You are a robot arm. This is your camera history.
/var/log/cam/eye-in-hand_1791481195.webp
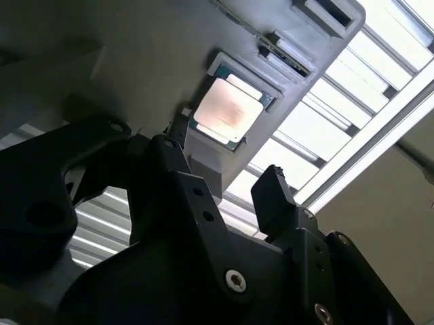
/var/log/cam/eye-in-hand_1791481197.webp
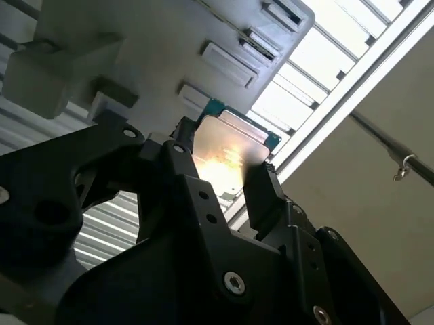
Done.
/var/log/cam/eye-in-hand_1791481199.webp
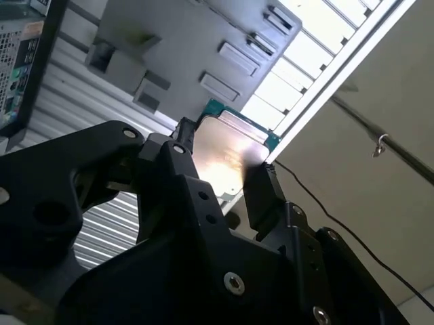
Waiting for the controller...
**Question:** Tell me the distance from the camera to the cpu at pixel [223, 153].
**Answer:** Close to 14.6 cm.

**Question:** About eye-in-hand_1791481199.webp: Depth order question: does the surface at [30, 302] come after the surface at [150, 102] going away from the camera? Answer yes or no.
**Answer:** no

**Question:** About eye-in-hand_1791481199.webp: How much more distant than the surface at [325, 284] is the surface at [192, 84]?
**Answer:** 29.9 cm farther.

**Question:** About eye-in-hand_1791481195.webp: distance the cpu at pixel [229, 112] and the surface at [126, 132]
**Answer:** My estimate is 10.8 cm.

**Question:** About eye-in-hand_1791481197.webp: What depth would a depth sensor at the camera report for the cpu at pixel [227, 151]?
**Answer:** 14.1 cm or so.

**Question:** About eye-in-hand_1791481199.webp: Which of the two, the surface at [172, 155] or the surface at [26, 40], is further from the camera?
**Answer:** the surface at [26, 40]

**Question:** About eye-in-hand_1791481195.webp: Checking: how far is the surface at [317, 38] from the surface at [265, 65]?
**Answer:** Looks like 3.9 cm.

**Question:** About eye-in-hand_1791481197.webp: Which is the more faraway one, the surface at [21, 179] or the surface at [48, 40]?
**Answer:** The surface at [48, 40] is deeper.

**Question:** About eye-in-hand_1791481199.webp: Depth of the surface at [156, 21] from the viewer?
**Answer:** Around 33.6 cm.

